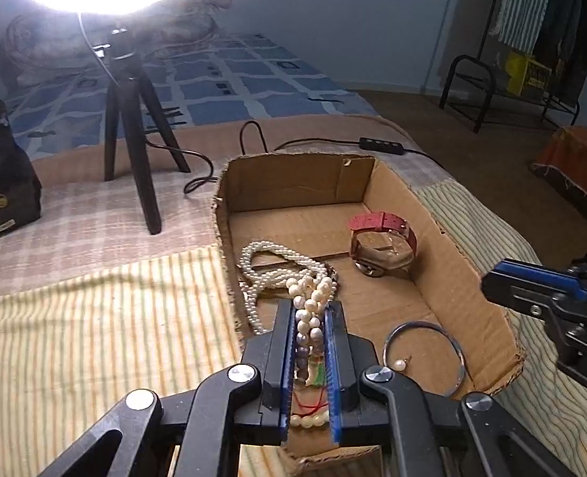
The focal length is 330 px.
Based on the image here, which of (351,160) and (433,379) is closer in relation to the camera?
(433,379)

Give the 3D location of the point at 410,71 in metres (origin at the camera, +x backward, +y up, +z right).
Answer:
(-1.768, 1.041, 0.723)

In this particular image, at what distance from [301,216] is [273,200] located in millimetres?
33

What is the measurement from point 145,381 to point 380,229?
0.698 feet

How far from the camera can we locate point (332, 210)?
0.35 meters

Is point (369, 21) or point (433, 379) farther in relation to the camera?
point (369, 21)

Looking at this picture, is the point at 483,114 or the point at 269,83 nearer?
the point at 269,83

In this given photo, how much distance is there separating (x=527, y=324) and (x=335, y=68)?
5.600ft

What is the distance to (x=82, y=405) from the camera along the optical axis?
17.5 cm

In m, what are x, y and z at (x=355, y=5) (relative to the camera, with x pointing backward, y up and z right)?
(-1.380, 1.216, 0.316)

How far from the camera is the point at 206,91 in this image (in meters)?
0.66

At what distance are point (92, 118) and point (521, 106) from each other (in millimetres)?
2816

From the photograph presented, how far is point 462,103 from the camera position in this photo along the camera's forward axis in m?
1.83

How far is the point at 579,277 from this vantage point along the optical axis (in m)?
0.12

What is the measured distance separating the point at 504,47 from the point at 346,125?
2083 mm

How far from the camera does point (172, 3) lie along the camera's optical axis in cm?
74.2

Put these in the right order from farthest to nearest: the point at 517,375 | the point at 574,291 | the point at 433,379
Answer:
1. the point at 433,379
2. the point at 517,375
3. the point at 574,291

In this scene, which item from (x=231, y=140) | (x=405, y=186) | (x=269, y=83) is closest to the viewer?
(x=405, y=186)

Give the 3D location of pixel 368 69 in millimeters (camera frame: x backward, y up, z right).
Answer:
(-1688, 978, 430)

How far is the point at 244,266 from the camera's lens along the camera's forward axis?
0.27 metres

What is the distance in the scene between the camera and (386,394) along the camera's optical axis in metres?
0.07

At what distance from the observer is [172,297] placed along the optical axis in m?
0.25

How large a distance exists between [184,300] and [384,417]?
8.53 inches
